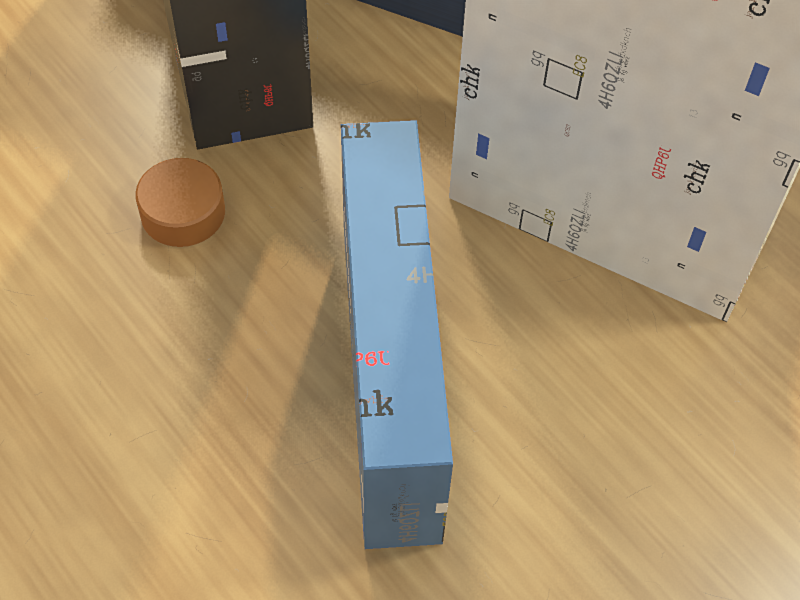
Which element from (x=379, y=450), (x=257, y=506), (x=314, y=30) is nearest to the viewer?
(x=379, y=450)

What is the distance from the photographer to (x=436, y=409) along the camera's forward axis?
52.5 centimetres

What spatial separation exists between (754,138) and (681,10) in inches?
2.69

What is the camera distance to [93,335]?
641 mm

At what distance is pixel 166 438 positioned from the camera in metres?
0.613

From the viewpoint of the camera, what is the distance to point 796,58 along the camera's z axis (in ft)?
1.637

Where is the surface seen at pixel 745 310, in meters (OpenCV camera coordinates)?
(0.174, 0.005, 0.656)

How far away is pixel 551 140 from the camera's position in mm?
609

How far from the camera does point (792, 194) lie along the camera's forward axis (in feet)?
2.279

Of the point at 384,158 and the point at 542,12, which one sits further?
the point at 384,158

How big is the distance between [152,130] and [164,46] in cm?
6.1

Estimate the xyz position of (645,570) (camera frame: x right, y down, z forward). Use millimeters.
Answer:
(110, 121, 583)

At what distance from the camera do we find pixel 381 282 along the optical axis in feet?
1.826

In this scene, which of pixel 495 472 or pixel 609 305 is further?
pixel 609 305

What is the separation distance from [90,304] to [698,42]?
32.1cm

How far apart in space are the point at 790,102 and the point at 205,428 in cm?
30.0

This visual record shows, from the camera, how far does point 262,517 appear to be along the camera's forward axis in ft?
1.946
